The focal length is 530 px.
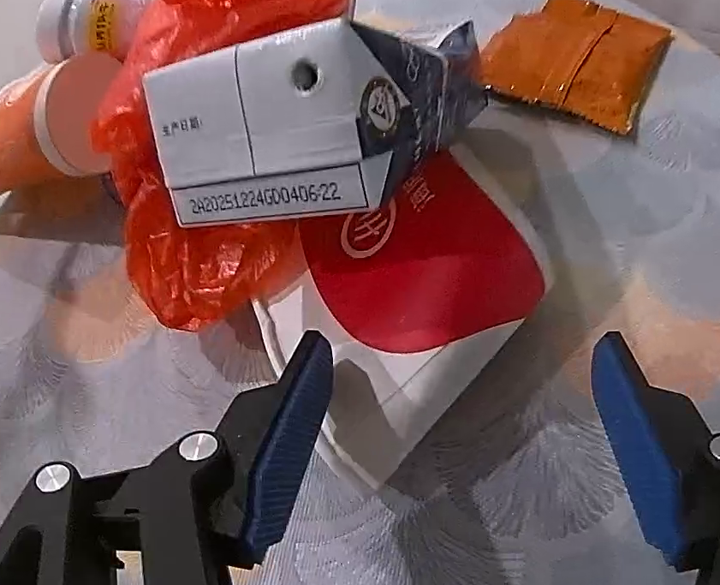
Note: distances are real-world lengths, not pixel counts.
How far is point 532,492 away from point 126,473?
0.091 m

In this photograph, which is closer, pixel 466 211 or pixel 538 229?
pixel 466 211

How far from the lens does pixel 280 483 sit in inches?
3.37

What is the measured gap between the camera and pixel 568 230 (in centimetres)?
16.3

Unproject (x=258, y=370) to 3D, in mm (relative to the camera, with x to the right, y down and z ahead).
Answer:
(-31, 24, 157)

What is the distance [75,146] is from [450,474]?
0.589ft

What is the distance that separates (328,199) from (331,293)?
0.034m

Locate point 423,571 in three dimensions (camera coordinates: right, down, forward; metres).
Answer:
(0.012, 0.067, 0.114)

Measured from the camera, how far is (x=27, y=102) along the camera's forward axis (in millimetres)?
177

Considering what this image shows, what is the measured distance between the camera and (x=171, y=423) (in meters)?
0.152

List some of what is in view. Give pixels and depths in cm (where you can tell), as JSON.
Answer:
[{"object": "flat red-and-white box", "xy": [433, 277], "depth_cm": 12.0}, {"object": "orange paper cup", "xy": [14, 149]}, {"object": "round table", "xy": [639, 217], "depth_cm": 15.9}, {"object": "white-capped bottle", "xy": [82, 20], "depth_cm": 19.8}, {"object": "orange snack packet", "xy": [579, 63], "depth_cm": 20.0}, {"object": "red plastic bag", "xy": [211, 252], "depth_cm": 13.8}]

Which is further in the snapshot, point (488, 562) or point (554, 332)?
point (554, 332)

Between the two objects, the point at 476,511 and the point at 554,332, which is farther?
the point at 554,332

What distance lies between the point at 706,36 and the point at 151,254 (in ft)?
5.932

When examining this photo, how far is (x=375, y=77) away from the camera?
9.4 cm

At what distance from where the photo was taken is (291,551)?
12.3 cm

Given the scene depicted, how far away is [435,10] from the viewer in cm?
27.4

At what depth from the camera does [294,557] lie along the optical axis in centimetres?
12.2
